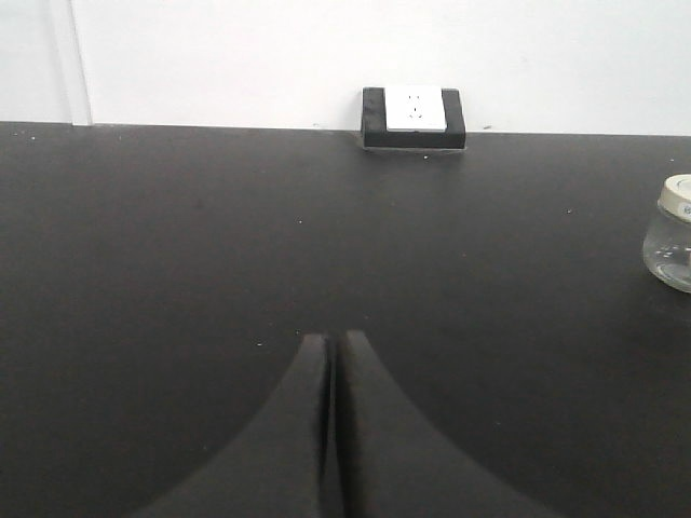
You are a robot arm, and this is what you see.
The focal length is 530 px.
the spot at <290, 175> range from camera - 65.7 centimetres
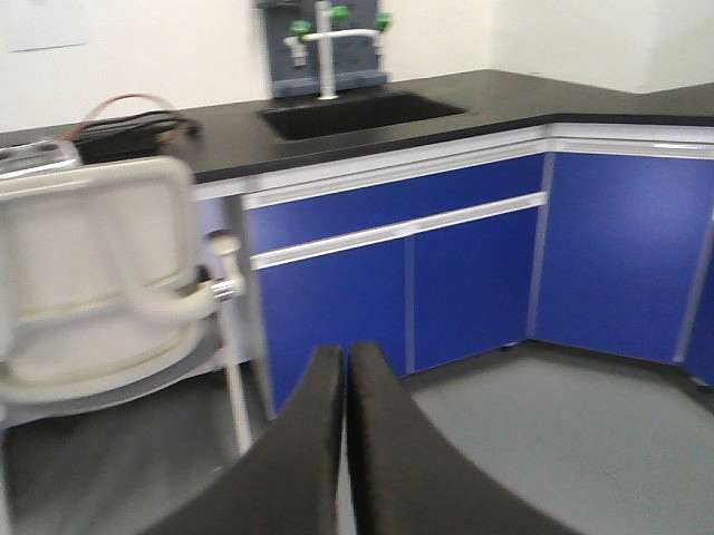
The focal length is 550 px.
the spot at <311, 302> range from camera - 132.9 centimetres
